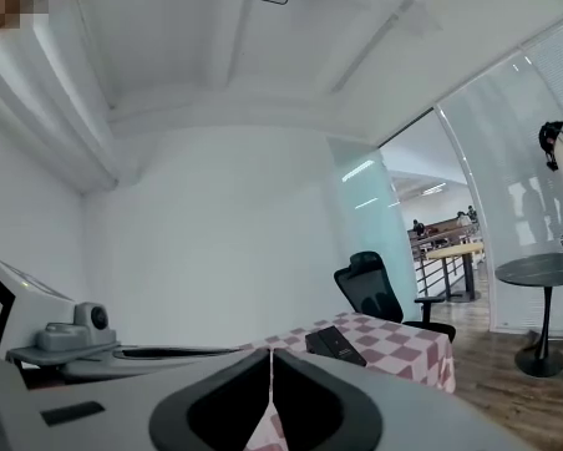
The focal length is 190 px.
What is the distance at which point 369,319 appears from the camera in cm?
80.3

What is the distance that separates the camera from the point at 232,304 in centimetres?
132.4

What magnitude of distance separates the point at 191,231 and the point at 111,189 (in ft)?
2.554

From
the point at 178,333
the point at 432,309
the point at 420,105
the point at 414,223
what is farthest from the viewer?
the point at 414,223

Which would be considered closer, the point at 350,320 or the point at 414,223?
the point at 350,320

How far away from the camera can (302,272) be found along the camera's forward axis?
160.6 centimetres

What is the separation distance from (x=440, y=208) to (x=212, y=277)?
143.40 inches

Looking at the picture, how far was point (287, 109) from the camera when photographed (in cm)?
214.0

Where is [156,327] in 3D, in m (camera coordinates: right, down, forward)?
(-0.913, 0.715, 1.075)

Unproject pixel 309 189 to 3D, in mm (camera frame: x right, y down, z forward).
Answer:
(273, -348, 1838)

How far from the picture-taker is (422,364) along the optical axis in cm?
40.2

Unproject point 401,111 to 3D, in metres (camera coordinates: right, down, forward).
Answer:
(1.402, -1.373, 1.895)

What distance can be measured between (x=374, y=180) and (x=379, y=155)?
45.4cm

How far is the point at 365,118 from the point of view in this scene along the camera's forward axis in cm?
238.0

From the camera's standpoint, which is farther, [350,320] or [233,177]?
[233,177]

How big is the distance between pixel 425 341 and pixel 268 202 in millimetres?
1447

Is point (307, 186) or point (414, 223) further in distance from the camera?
point (414, 223)

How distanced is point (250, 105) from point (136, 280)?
2081 mm

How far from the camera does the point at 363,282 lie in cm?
137.9

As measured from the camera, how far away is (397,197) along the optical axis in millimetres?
2292

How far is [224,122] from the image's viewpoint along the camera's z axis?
173.2 centimetres

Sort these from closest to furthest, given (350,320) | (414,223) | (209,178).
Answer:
1. (350,320)
2. (209,178)
3. (414,223)

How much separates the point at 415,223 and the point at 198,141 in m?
3.190
